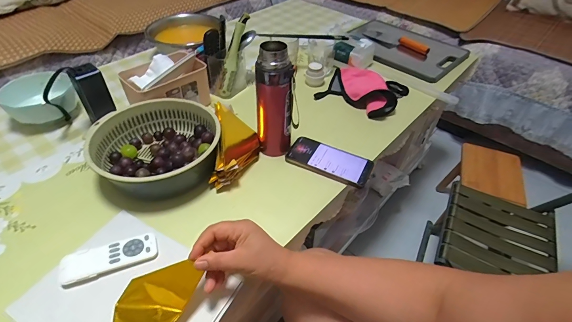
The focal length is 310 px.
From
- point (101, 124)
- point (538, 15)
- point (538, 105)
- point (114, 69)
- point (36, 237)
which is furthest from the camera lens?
point (538, 15)

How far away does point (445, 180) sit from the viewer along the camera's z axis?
1.21 m

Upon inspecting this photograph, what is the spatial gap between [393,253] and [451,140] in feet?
2.08

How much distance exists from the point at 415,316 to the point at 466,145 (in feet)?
2.77

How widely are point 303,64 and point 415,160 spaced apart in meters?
0.58

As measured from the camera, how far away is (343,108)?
0.78 m

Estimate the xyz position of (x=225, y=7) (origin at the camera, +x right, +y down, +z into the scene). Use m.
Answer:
(-0.298, -0.751, 1.538)

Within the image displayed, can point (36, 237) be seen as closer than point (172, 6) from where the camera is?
Yes

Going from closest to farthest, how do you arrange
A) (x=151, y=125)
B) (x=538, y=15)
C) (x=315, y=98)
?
(x=151, y=125)
(x=315, y=98)
(x=538, y=15)

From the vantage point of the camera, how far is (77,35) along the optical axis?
48.58 inches

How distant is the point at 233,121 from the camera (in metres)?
0.64

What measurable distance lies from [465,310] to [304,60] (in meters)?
0.72

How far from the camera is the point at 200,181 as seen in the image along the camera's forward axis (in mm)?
570

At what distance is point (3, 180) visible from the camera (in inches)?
22.73

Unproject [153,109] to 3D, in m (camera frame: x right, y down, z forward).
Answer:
(-0.272, -0.107, 0.647)

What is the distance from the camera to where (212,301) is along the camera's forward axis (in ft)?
1.37

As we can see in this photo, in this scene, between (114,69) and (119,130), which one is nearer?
(119,130)

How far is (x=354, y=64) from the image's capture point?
859mm

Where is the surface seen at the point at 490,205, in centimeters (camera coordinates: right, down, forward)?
(55.9, 12.0, 85.5)

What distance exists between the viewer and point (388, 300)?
37.5 cm

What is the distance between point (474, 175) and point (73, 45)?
151.7cm

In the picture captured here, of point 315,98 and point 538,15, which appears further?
point 538,15

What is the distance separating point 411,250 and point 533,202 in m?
0.61
